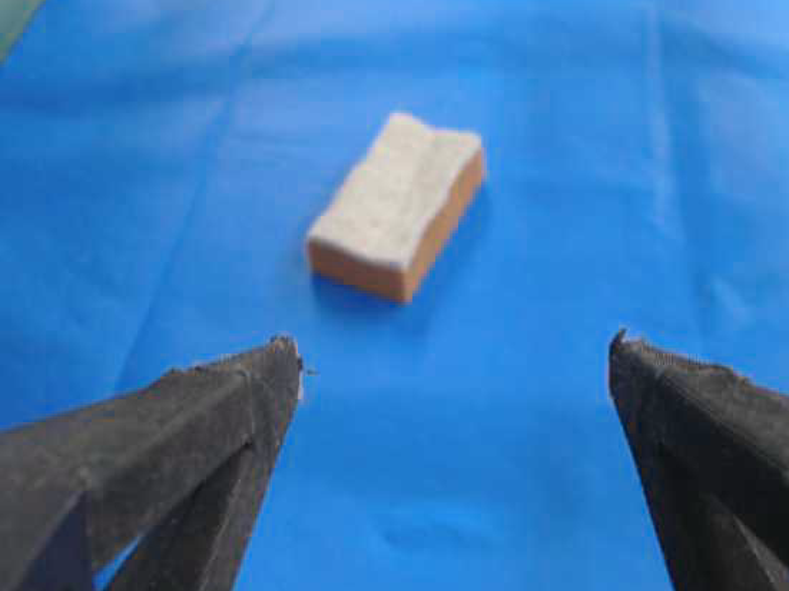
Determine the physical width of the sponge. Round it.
0.06 m
